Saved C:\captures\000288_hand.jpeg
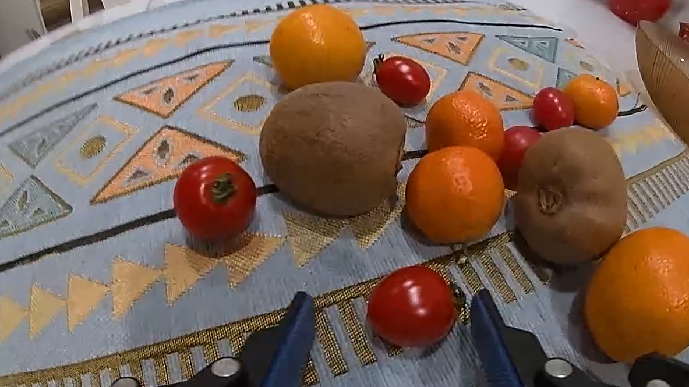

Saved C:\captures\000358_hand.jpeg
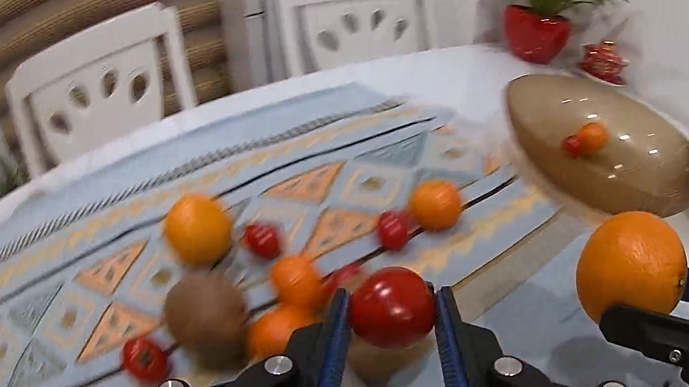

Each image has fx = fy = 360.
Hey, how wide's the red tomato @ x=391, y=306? I'd put it at 2.7cm.
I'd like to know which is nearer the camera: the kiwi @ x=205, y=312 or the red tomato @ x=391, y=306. I'd say the red tomato.
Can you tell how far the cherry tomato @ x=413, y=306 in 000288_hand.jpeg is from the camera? Maybe 11.1cm.
